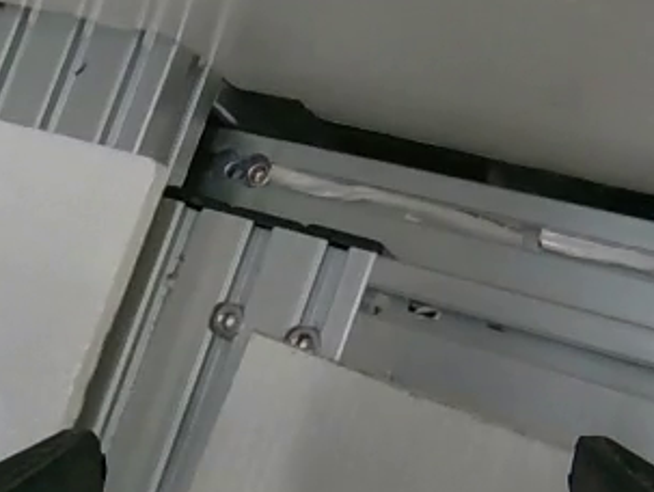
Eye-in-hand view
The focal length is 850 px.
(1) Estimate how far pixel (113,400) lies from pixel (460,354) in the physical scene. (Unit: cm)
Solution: It's about 12.0 centimeters.
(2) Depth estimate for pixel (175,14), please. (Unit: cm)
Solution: Looks like 27.9 centimeters.
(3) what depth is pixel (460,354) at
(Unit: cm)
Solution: Maybe 25.3 centimeters.
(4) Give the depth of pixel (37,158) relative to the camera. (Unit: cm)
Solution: Looks like 30.7 centimeters.
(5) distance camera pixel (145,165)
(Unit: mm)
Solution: Roughly 287 millimeters from the viewpoint.
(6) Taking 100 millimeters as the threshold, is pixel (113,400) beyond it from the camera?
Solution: yes
